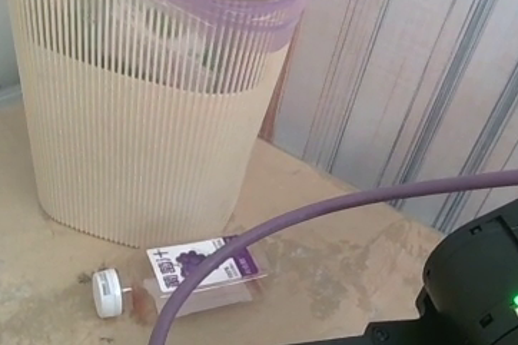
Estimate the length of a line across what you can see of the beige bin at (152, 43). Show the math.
Actual size ≈ 22.0 cm
Opposite edges: (10, 15), (271, 95)
Size in the image = sqrt((271 - 10)^2 + (95 - 15)^2) = 273 px
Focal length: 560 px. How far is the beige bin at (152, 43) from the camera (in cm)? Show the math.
Depth = focal length * actual size / size in the image = 560 * 22.0 / 273 = 45.1 cm
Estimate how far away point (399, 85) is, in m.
0.72
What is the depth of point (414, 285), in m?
0.62
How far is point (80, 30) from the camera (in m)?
0.42
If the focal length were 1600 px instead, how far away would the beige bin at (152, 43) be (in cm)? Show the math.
Depth = focal length * actual size / size in the image = 1600 * 22.0 / 273 = 128.9 cm
